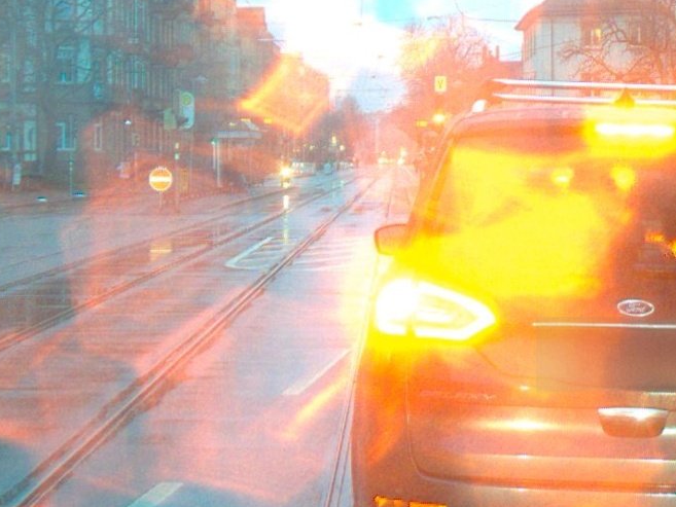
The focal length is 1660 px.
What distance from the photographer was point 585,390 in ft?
16.8

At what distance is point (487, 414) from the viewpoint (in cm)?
513

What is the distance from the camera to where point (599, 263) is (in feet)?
17.0

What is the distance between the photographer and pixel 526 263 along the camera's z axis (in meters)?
5.31

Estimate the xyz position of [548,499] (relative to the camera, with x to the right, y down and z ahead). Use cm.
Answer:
(64, 72, 509)

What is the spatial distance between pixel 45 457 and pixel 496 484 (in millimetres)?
4525

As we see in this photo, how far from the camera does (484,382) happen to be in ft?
17.1

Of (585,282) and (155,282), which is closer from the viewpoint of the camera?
(585,282)

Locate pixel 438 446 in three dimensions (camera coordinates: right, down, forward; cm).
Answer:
(32, 58, 523)

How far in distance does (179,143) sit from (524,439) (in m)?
43.6

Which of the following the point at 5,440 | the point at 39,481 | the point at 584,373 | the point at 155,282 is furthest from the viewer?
the point at 155,282

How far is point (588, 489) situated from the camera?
5.07 meters

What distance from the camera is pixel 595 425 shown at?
5148 millimetres

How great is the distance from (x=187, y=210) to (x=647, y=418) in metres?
43.0

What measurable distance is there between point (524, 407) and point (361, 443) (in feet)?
1.67

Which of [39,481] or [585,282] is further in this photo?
[39,481]

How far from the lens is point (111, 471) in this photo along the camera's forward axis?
8.58 meters

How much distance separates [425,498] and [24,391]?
6.56 metres

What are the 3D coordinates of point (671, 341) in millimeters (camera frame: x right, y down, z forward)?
(1031, 266, 5090)

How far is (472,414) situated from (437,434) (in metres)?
0.14

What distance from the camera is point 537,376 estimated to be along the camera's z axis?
5100mm

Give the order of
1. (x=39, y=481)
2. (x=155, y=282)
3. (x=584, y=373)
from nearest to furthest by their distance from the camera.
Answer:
(x=584, y=373) < (x=39, y=481) < (x=155, y=282)
